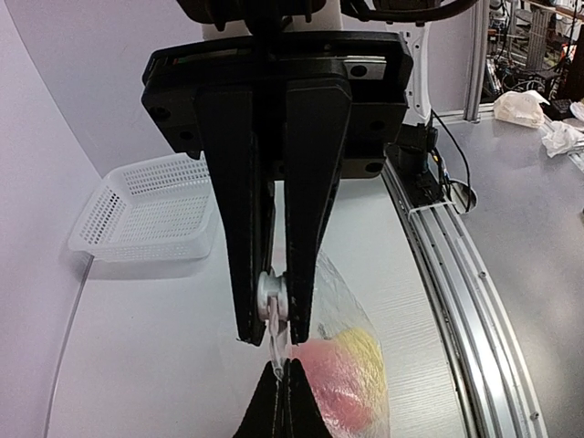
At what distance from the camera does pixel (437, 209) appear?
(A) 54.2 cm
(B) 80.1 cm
(A) 54.2 cm
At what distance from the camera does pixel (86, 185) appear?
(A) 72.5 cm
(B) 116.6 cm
(A) 72.5 cm
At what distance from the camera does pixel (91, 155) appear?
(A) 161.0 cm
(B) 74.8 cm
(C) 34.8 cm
(B) 74.8 cm
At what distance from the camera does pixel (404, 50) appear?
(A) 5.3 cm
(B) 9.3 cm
(B) 9.3 cm
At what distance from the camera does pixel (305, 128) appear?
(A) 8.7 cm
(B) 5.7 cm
(A) 8.7 cm
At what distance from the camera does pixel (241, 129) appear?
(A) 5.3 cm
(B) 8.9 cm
(B) 8.9 cm
